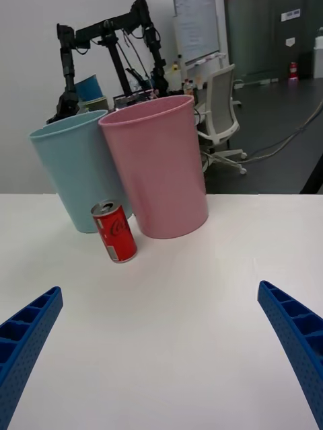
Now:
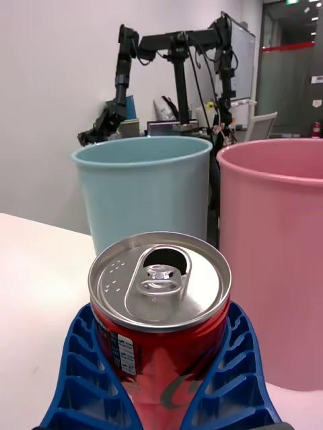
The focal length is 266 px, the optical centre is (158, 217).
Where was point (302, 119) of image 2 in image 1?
[278, 61]
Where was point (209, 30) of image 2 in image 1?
[130, 12]
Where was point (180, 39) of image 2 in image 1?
[105, 26]
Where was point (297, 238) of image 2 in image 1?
[131, 152]
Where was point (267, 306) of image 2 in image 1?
[138, 192]
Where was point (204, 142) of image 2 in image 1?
[106, 112]
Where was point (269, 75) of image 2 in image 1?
[238, 21]
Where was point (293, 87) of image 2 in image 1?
[264, 29]
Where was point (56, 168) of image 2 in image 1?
hidden
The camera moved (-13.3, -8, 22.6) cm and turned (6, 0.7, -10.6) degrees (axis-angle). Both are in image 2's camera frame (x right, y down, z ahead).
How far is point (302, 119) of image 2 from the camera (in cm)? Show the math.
Same point in image 1: (278, 61)
Lens distortion: small
Corrected for the turn = (278, 61) rotated by (-6, -0.7, 10.6) degrees = (291, 120)
Shift in x = 291 - 302 = -11 px
Pixels from centre = 291 - 158 = 133 px
Depth = (focal length * move right - pixels from centre * move ahead) / shift = (266 * (-13.3) - 133 * 22.6) / (-11) = (-3537.8 - 3005.8) / (-11) = -6543.6 / (-11) = 594.9 cm
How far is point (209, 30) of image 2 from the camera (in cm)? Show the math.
Same point in image 1: (130, 12)
Lens distortion: too large to triangulate
Estimated depth ~ 74.6 cm
